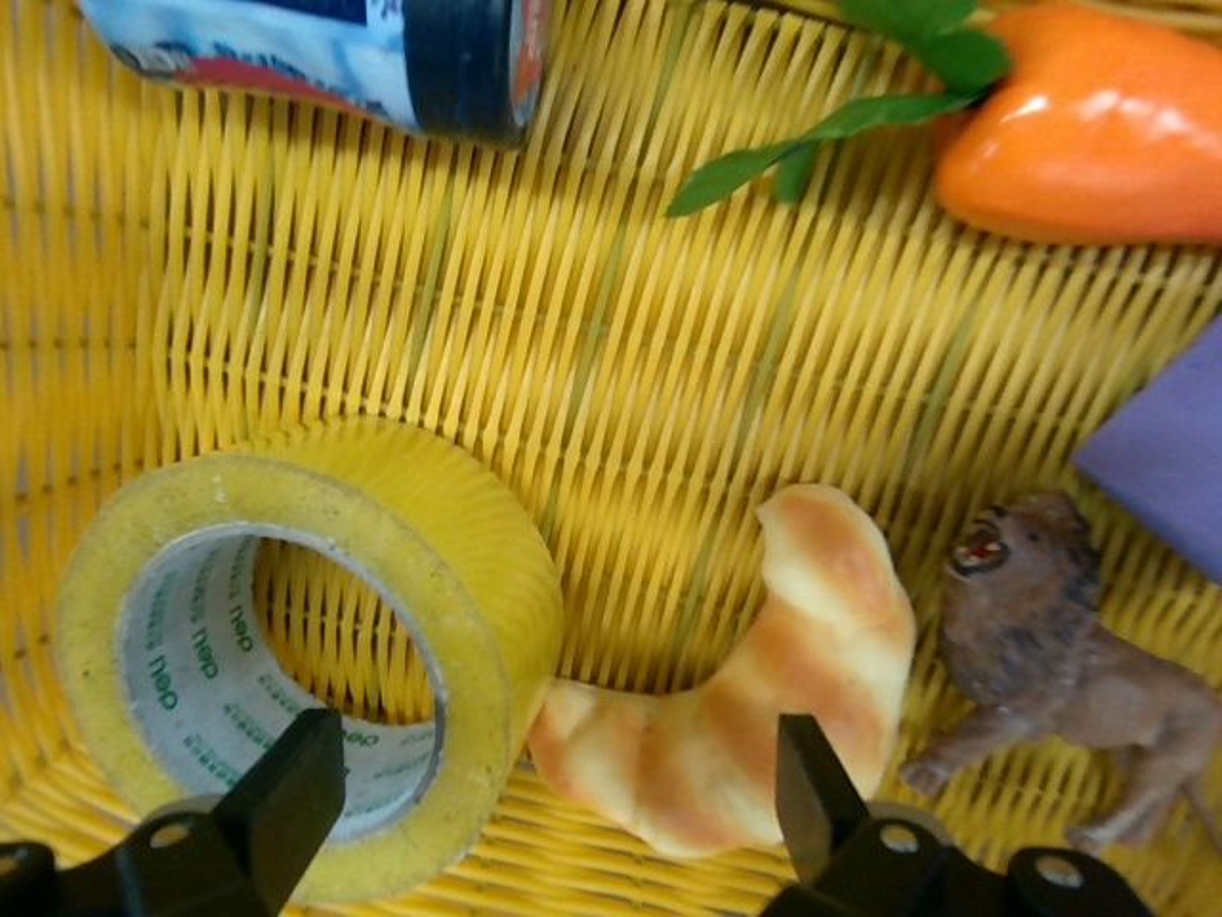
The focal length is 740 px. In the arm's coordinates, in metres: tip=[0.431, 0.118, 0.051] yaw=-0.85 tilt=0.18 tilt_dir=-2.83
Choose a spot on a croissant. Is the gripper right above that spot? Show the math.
Croissant: at (676, 765)
Where the gripper would land: (589, 618)
Offset right in the image ≈ 0.026 m
Offset up in the image ≈ -0.027 m
Image right, in the arm's axes = (cos(yaw), sin(yaw)) = (cos(-0.85), sin(-0.85)) = (0.660, -0.751)
Image up, in the arm's axes = (-sin(yaw), cos(yaw)) = (0.751, 0.660)
Move = offset right × image right + offset up × image up = 0.026 × (0.660, -0.751) + (-0.027) × (0.751, 0.660) = (-0.003, -0.037) m
Goal = tip + move = (0.431, 0.118) + (-0.003, -0.037) = (0.428, 0.081) m
Length of the move = √((-0.003)² + (-0.037)²) = 0.037 m
Lined up (within 0.02 m)? 0.037 ≥ 0.02, so no
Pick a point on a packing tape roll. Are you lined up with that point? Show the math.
Packing tape roll: at (180, 692)
Where the gripper would land: (589, 618)
Offset right in the image ≈ -0.100 m
Offset up in the image ≈ -0.004 m
Image right, in the arm's axes = (cos(yaw), sin(yaw)) = (cos(-0.85), sin(-0.85)) = (0.660, -0.751)
Image up, in the arm's axes = (-sin(yaw), cos(yaw)) = (0.751, 0.660)
Move = offset right × image right + offset up × image up = -0.100 × (0.660, -0.751) + (-0.004) × (0.751, 0.660) = (-0.069, 0.072) m
Goal = tip + move = (0.431, 0.118) + (-0.069, 0.072) = (0.362, 0.190) m
Length of the move = √((-0.069)² + 0.072²) = 0.100 m
Lined up (within 0.02 m)? 0.100 ≥ 0.02, so no
